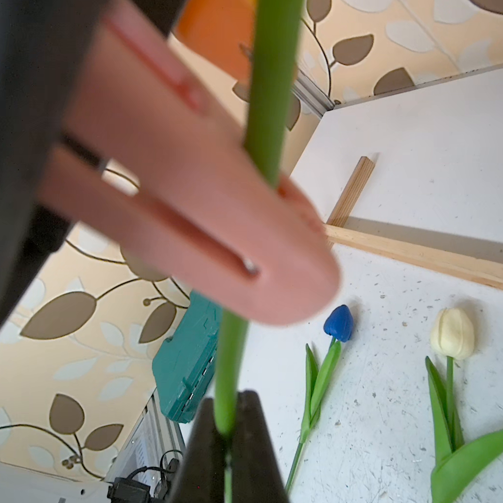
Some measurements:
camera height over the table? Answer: 349 mm
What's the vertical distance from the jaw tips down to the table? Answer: 289 mm
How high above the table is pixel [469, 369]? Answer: 0 mm
